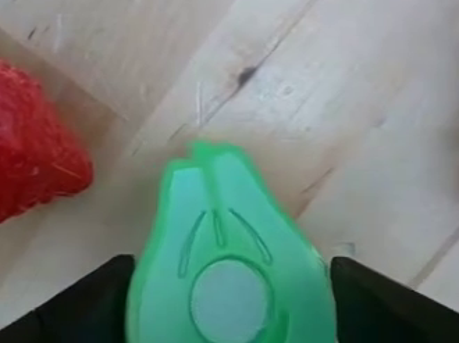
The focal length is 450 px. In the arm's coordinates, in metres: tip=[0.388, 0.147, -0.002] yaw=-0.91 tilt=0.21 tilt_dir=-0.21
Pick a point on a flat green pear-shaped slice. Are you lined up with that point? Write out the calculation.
Flat green pear-shaped slice: pixel (230, 292)
Where the gripper would land: (234, 274)
Gap right in the picture ≈ -0.006 m
Gap up in the picture ≈ 0.005 m, ignoring height (the point only appears below the landing spot because of the viewpoint)
Picture right, in the arm's axes = (cos(yaw), sin(yaw)) = (cos(-0.91), sin(-0.91)) = (0.614, -0.790)
Picture up, in the arm's axes = (-sin(yaw), cos(yaw)) = (0.790, 0.614)
Move = gap right * picture right + gap up * picture up = -0.006 * (0.614, -0.790) + 0.005 * (0.790, 0.614) = (0.000, 0.008) m
New position = tip + move = (0.388, 0.147) + (0.000, 0.008) = (0.388, 0.155) m
Length of the move = sqrt(0.000^2 + 0.008^2) = 0.008 m
Lined up (within 0.02 m)? 0.008 < 0.02, so yes
